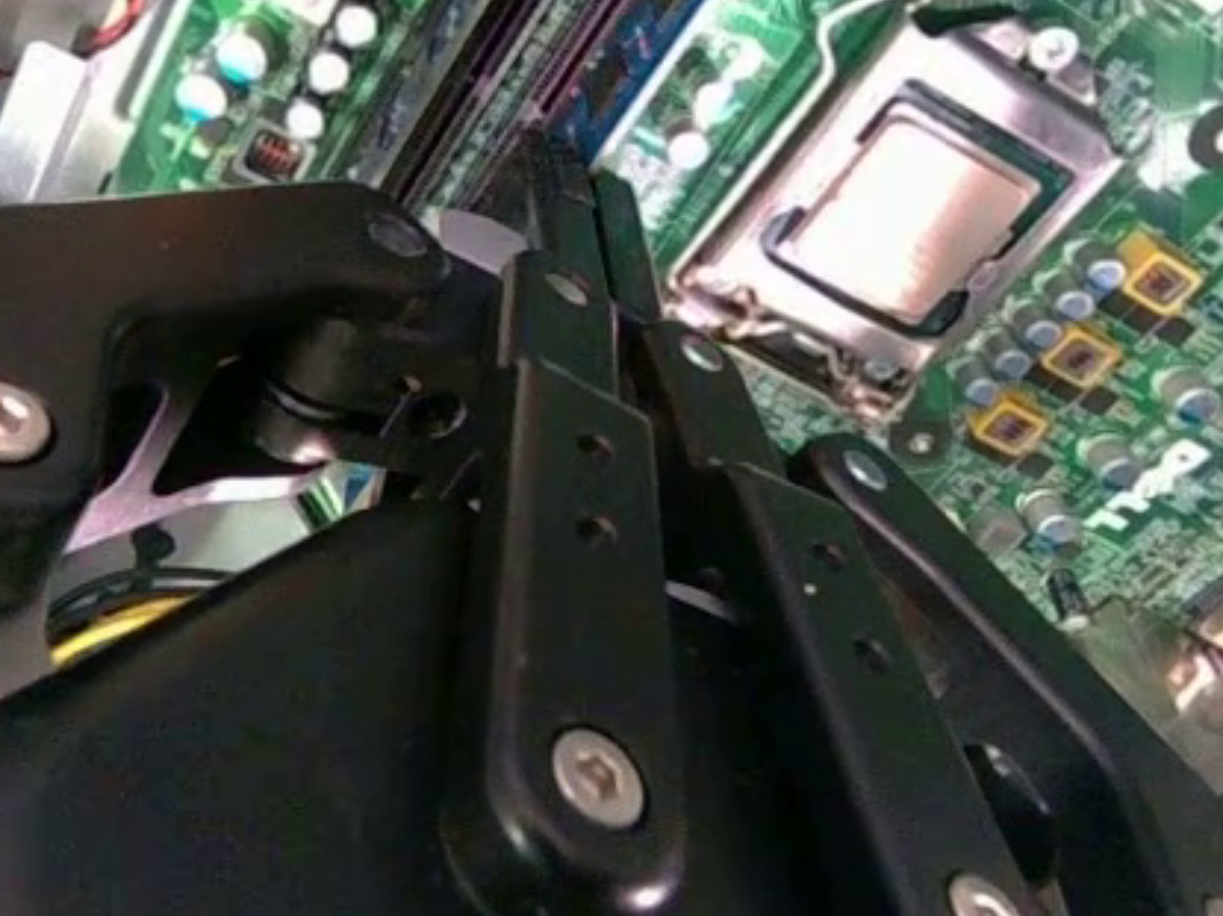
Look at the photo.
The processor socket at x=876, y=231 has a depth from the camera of 0.193 m.
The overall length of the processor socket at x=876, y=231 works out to 0.065 m.
